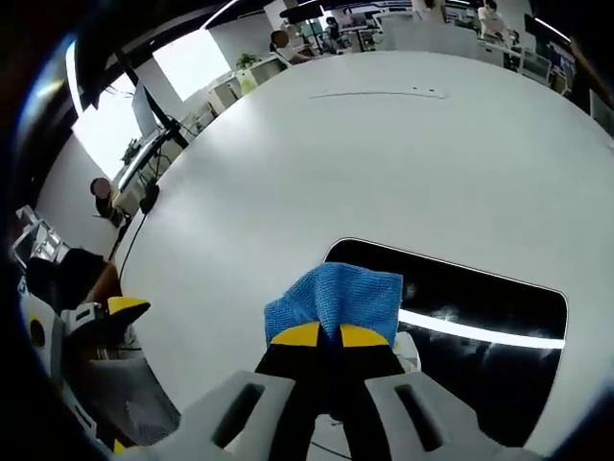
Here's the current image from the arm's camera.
Please compute the straight-line distance between the blue cloth located at (336, 298) and the surface at (215, 325). In mm, please.
136 mm
I'd like the distance from the camera to the blue cloth located at (336, 298). In mm, please.
105 mm
camera to the white table located at (403, 163) distance pls
In mm, please.
194 mm
I'd like to know which is nearer the camera: the surface at (416, 317) or the surface at (215, 325).
the surface at (416, 317)
Distance, the white table located at (403, 163) to the surface at (251, 260)? In mm, please.
187 mm
Depth reading at the surface at (251, 260)? In mm, please.
190 mm
Checking: how far is the surface at (384, 72) from my camera right now? In mm, please.
382 mm
